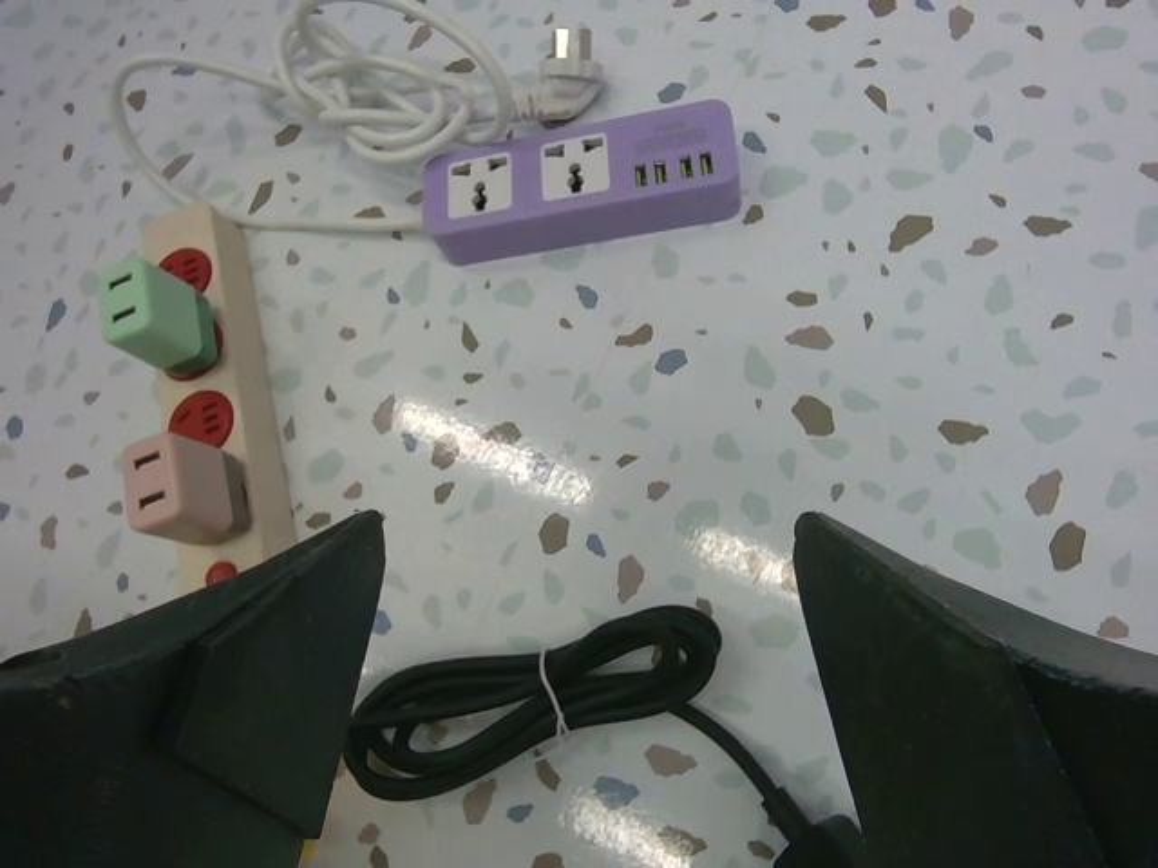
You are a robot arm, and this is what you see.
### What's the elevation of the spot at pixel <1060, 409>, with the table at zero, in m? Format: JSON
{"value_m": 0.000}

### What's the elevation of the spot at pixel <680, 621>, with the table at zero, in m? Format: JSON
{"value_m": 0.032}

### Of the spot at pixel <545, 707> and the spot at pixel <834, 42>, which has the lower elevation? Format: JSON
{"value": "spot at pixel <834, 42>"}

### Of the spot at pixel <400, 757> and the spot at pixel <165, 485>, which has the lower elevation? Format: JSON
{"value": "spot at pixel <400, 757>"}

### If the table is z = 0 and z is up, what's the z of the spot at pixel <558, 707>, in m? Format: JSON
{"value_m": 0.022}

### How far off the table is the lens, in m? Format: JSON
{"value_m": 0.319}

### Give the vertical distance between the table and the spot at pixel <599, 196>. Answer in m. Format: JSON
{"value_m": 0.030}

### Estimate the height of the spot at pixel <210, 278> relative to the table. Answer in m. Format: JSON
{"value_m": 0.031}

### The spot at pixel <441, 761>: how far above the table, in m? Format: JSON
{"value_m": 0.022}

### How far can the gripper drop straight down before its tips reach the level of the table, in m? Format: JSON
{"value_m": 0.174}

